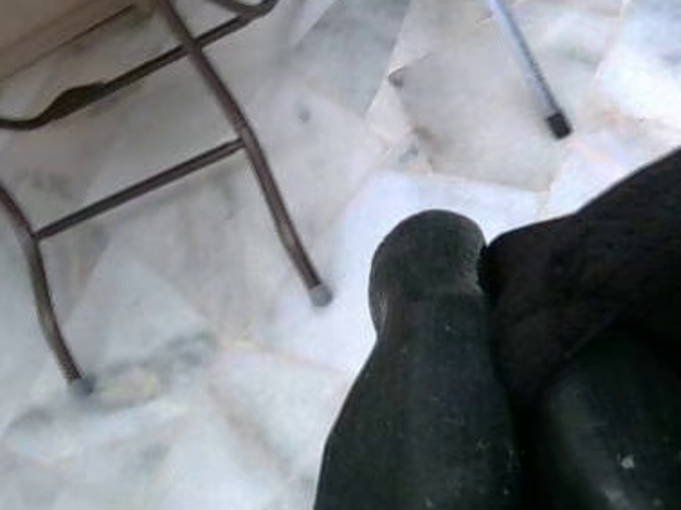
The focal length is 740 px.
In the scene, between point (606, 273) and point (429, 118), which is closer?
point (606, 273)

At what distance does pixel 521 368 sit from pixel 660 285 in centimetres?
1.4

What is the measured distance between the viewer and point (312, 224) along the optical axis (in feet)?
3.29

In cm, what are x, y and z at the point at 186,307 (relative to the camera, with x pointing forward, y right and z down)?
(105.3, -20.9, 7.1)

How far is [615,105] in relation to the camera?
84.1 centimetres

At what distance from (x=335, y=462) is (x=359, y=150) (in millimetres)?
966

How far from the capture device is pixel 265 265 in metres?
1.01

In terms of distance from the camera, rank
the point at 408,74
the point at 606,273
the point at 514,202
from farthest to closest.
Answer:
the point at 408,74, the point at 514,202, the point at 606,273

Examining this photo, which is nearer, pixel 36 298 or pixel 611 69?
pixel 611 69

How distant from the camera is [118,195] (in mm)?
994

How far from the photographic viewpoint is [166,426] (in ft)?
3.23

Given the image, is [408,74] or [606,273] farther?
[408,74]

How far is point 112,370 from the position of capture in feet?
3.54

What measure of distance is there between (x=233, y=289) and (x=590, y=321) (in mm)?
975

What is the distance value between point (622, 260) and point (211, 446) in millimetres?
925

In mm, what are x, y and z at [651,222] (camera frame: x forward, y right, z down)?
(60, 27, -3)

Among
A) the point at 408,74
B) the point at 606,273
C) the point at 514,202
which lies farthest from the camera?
the point at 408,74

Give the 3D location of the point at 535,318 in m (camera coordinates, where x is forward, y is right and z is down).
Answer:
(0.063, 0.017, 0.006)

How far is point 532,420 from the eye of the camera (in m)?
0.06

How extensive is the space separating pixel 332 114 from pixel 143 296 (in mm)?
379

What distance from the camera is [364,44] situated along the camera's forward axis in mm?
1098

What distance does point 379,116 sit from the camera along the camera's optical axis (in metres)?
1.02
